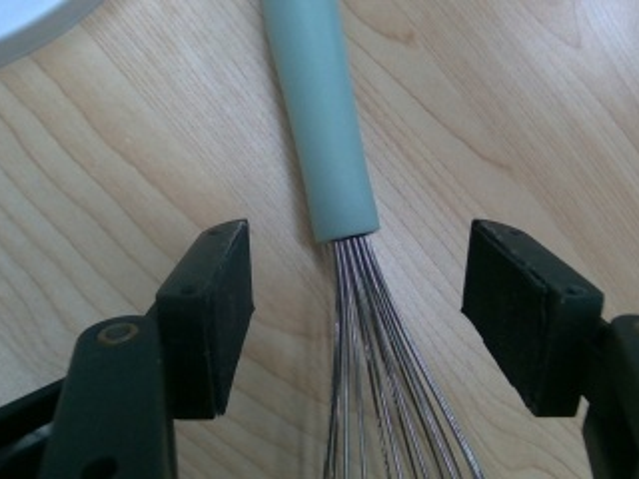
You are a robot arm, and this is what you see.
> How far away from the viewer does the spot at (550,66) sit?
[a] 0.178 m
[b] 0.320 m
a
> How far into the scene is the spot at (528,448), counting from the camera?
[a] 0.362 m
[b] 0.175 m
b
> So how far is the spot at (622,168) from the spot at (550,66)?
[a] 0.055 m
[b] 0.036 m
a
> Pick the farther one: the spot at (614,172) or the spot at (250,68).
[a] the spot at (250,68)
[b] the spot at (614,172)
b
